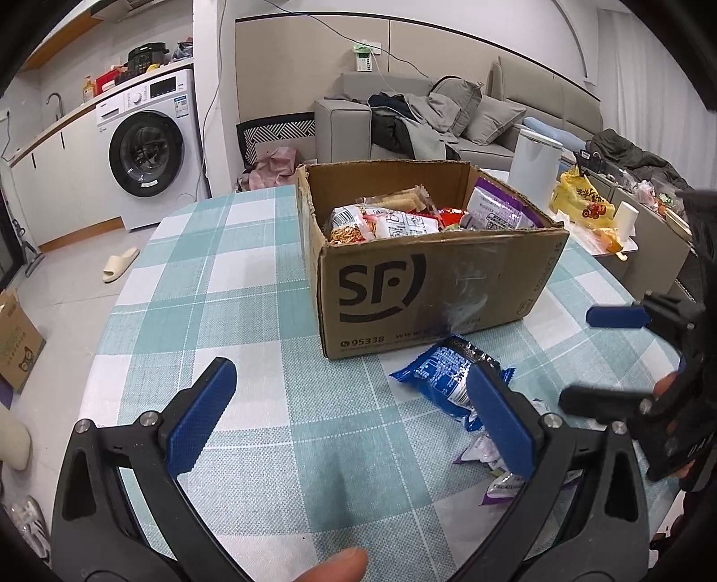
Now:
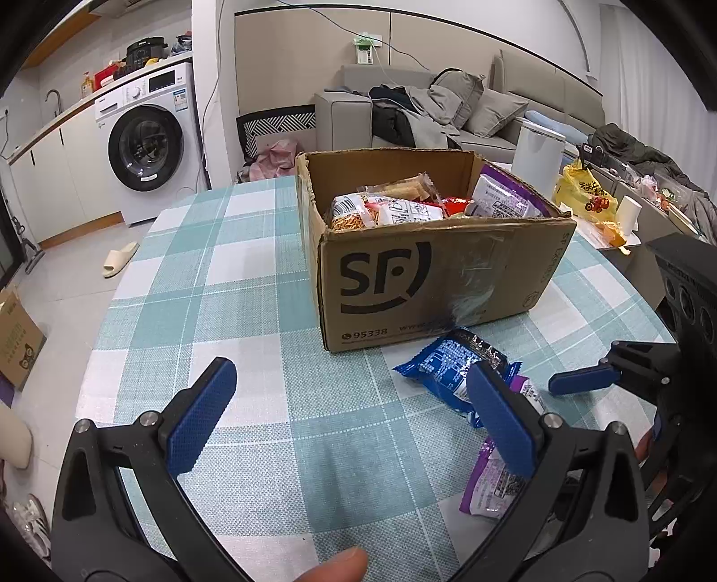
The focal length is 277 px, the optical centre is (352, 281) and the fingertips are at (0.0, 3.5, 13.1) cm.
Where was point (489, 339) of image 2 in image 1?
[483, 346]
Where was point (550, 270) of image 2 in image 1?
[543, 278]
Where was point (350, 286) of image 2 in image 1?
[348, 296]
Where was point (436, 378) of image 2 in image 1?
[431, 384]
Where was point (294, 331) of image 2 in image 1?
[294, 338]
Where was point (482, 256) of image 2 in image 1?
[475, 266]
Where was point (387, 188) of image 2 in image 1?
[385, 199]
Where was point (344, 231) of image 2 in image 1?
[343, 244]
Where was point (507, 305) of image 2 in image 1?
[501, 312]
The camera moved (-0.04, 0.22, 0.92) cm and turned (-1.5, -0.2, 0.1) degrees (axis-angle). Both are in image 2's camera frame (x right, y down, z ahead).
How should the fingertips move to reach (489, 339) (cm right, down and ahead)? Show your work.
Match in image 1: (483, 346)
Lens distortion: too large to triangulate
Depth by eye ≈ 25.0 cm
Right of the camera ≈ 13.8 cm
Down from the camera ≈ 5.9 cm
Offset = (right, down, depth) - fingertips = (13.8, 5.9, 25.0) - (0.0, 3.5, 13.1) = (13.8, 2.4, 11.9) cm
Between the fingers? no
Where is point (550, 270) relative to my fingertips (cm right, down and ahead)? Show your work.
Match in image 1: (543, 278)
Lens distortion: too large to triangulate
Depth by eye ≈ 22.7 cm
Right of the camera ≈ 20.1 cm
Down from the camera ≈ -1.1 cm
Offset = (right, down, depth) - fingertips = (20.1, -1.1, 22.7) - (0.0, 3.5, 13.1) = (20.1, -4.6, 9.6) cm
Between the fingers? no
